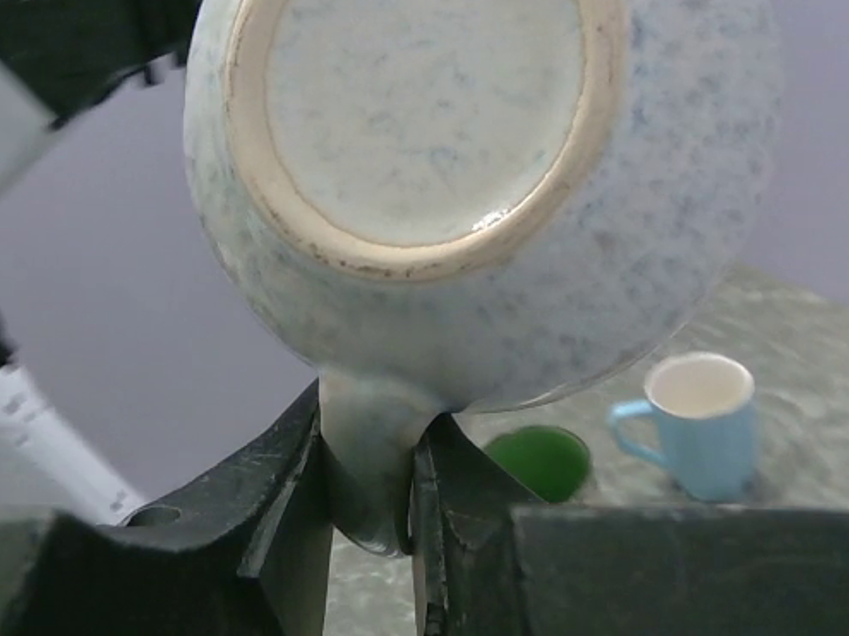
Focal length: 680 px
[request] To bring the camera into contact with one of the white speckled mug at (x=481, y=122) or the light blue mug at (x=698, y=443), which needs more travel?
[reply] the light blue mug
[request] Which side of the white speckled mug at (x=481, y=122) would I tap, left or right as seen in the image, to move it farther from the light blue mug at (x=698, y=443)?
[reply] right
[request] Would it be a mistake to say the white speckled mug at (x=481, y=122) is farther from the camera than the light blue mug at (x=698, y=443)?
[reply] yes
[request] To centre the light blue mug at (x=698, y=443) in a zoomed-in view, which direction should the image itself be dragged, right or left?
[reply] left
